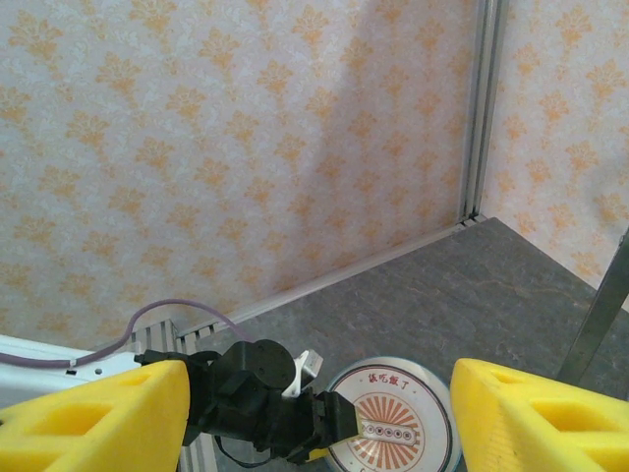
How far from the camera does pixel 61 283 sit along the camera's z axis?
2.144 ft

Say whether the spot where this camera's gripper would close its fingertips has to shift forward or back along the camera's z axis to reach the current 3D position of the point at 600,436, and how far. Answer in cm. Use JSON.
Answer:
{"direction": "back", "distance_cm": 3.5}

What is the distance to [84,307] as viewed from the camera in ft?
2.281

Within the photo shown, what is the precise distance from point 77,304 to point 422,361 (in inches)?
24.14

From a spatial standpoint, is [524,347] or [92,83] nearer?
[92,83]

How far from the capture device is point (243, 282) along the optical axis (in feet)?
2.644

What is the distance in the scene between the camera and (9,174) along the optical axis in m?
0.535

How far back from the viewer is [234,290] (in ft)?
2.652

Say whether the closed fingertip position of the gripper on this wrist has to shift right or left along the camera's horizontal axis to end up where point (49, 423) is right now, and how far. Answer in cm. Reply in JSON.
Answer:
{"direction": "left", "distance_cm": 4.8}

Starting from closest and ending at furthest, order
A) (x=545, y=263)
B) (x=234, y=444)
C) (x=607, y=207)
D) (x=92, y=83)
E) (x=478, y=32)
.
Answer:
(x=92, y=83)
(x=234, y=444)
(x=607, y=207)
(x=478, y=32)
(x=545, y=263)

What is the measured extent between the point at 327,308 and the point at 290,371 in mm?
345

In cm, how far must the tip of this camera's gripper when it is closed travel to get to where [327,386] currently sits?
54.7

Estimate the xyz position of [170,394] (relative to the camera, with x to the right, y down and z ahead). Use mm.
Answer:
(-32, 35, 83)

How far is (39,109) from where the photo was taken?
1.664 feet

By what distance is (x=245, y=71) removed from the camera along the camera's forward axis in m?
0.578

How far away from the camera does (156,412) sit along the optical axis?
0.249 feet

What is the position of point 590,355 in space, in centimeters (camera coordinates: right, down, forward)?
(28.0, 12.7, 39.2)

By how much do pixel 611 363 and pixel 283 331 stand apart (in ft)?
1.733

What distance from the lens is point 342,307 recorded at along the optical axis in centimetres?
74.0

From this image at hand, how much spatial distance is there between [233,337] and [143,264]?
214mm

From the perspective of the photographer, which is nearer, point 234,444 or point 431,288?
point 234,444

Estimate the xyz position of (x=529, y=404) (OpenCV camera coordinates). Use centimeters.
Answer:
(3.8, 3.1, 6.8)

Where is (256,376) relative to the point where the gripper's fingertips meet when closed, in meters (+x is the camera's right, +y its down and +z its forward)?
(-0.061, 0.104, 0.278)

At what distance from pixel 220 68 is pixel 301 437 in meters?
0.508

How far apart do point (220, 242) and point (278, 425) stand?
0.385 m

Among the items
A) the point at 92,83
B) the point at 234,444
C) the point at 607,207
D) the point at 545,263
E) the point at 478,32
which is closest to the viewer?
the point at 92,83

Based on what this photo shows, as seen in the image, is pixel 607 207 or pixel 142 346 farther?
pixel 142 346
